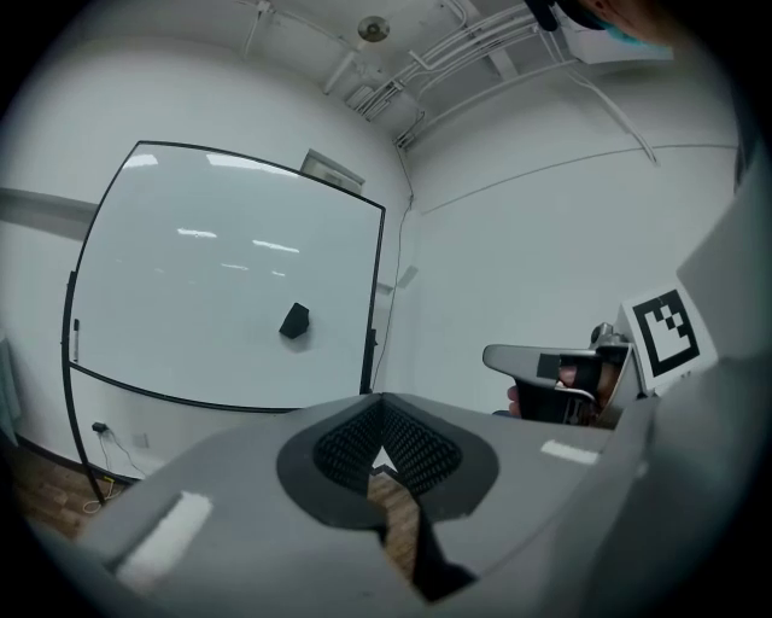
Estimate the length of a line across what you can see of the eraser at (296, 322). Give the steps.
Actual span ≈ 11.0 cm
Edges: (289, 338), (305, 306)
Apparent span = sqrt((305 - 289)^2 + (338 - 306)^2) = 36 px
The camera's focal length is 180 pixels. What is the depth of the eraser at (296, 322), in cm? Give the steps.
Distance = focal length * actual span / apparent span = 180 * 11.0 / 36 = 55.0 cm
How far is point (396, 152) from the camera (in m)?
1.538
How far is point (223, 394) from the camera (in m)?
0.412
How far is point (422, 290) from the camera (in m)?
1.304
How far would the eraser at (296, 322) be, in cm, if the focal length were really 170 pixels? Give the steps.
Distance = focal length * actual span / apparent span = 170 * 11.0 / 36 = 51.9 cm
